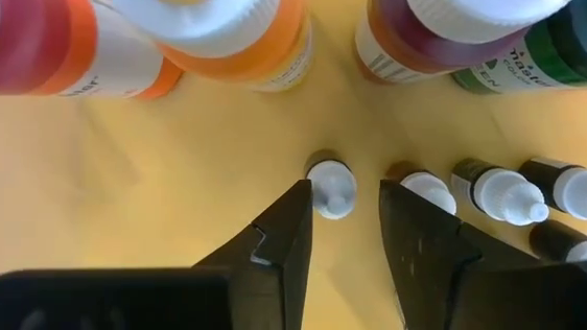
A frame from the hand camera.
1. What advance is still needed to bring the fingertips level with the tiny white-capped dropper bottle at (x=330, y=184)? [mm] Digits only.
13
